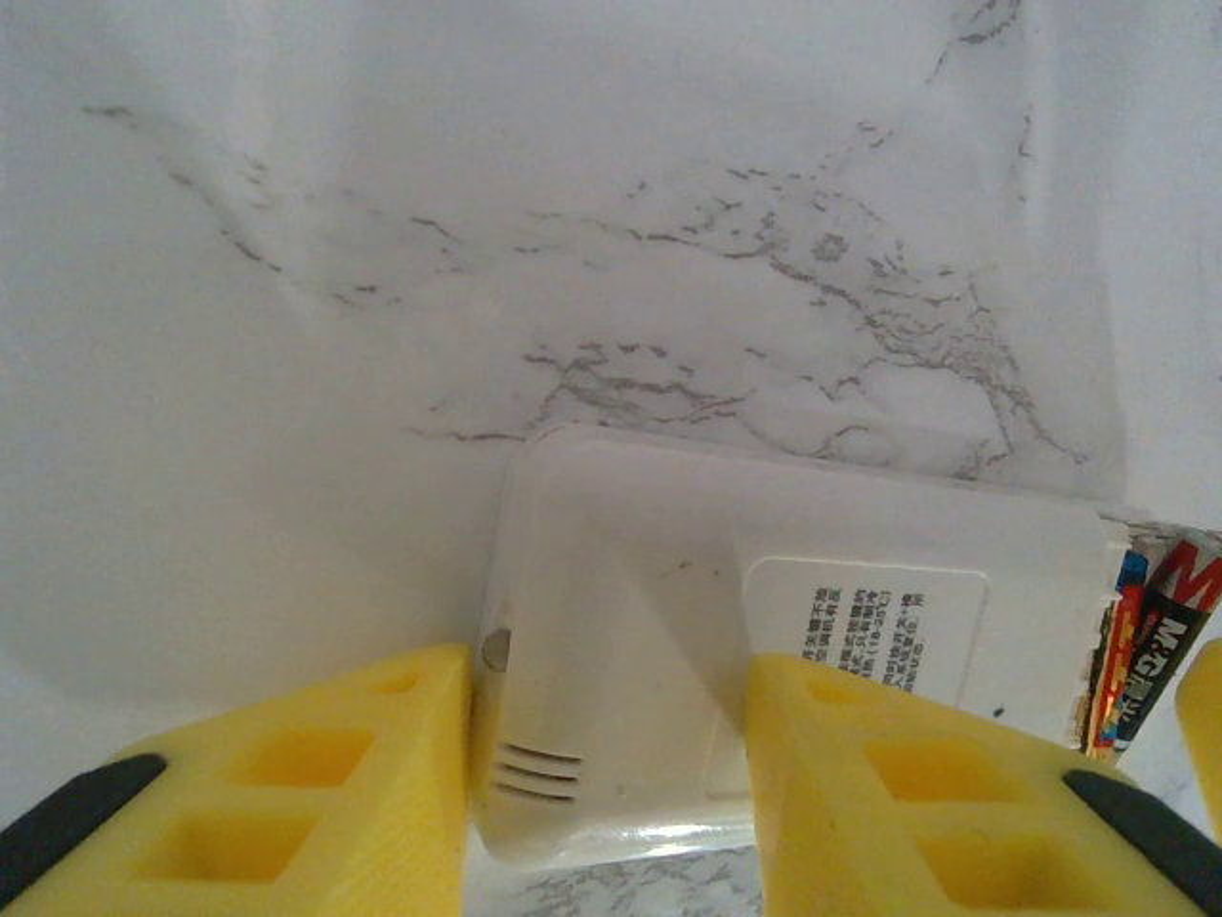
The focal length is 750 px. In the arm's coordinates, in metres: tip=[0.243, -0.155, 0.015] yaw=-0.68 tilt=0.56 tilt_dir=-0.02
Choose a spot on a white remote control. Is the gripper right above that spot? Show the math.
White remote control: at (629, 574)
Spot straight below the gripper: (616, 688)
Offset right in the picture ≈ -0.004 m
Offset up in the picture ≈ 0.019 m
Picture right, in the arm's axes = (cos(yaw), sin(yaw)) = (cos(-0.68), sin(-0.68)) = (0.778, -0.629)
Picture up, in the arm's axes = (-sin(yaw), cos(yaw)) = (0.629, 0.778)
Move = offset right · picture right + offset up · picture up = -0.004 · (0.778, -0.629) + 0.019 · (0.629, 0.778) = (0.009, 0.017) m
New position = tip + move = (0.243, -0.155) + (0.009, 0.017) = (0.252, -0.138) m
Distance to move = √(0.009² + 0.017²) = 0.019 m
Lined up (within 0.02 m)? 0.019 < 0.02, so yes
